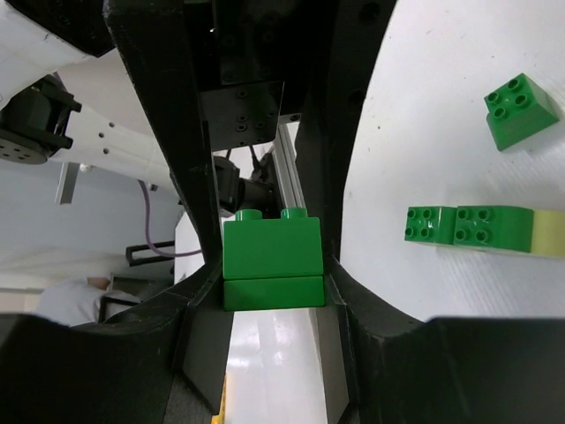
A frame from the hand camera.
Along the camera's axes, how far is it from the green lego at pixel (x=521, y=108) to the bright green brick at pixel (x=487, y=227) in each of left/right, up/down and forward/back? Answer: 2.9 cm to the left / 8.9 cm down / 0.6 cm back.
is a 7.6 cm opening between the fingers too small for the bright green brick at pixel (x=487, y=227)? Answer: No.
